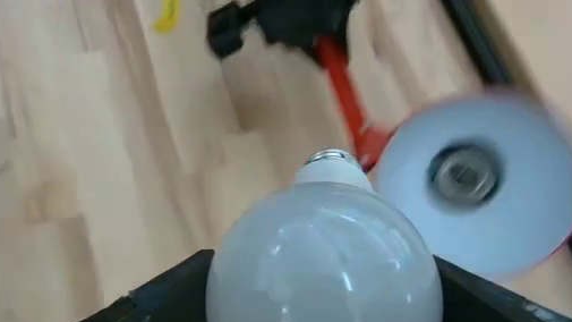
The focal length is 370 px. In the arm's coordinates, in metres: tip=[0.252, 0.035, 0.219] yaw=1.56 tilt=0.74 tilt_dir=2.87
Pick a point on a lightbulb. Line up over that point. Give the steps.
Lightbulb: at (325, 295)
Spot straight below the gripper: (319, 269)
Gap right in the picture ≈ -0.009 m
Gap up in the picture ≈ -0.011 m
Picture right, in the arm's axes = (cos(yaw), sin(yaw)) = (cos(1.56), sin(1.56)) = (0.011, 1.000)
Picture up, in the arm's axes = (-sin(yaw), cos(yaw)) = (-1.000, 0.011)
Move = gap right × picture right + gap up × picture up = -0.009 × (0.011, 1.000) + (-0.011) × (-1.000, 0.011) = (0.011, -0.009) m
Target = tip + move = (0.252, 0.035) + (0.011, -0.009) = (0.263, 0.026) m
Length of the move = √(0.011² + (-0.009)²) = 0.014 m
Already lined up (within 0.02 m)? 0.014 < 0.02, so yes
